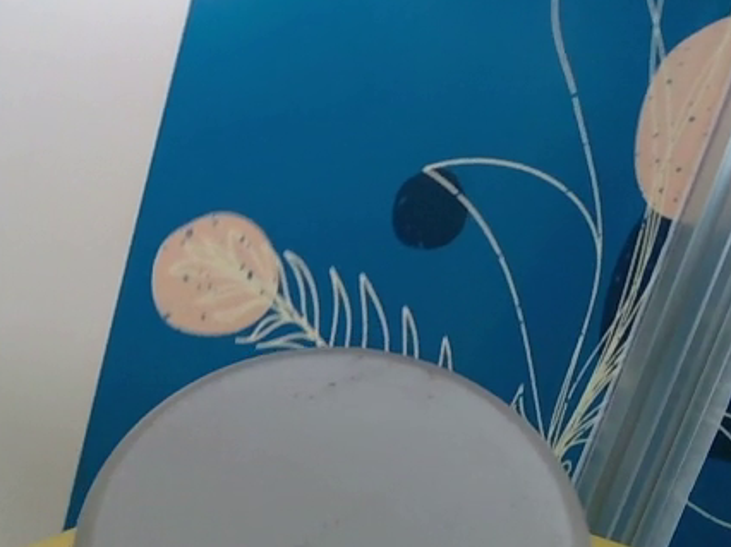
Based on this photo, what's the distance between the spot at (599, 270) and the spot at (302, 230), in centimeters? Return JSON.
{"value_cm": 15.6}

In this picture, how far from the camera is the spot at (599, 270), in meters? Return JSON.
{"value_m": 0.338}

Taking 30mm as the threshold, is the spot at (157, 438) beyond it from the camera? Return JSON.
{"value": true}

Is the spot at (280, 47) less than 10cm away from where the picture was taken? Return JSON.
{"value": false}

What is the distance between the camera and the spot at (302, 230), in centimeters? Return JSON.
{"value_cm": 26.9}

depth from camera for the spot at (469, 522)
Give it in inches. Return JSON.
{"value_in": 2.4}

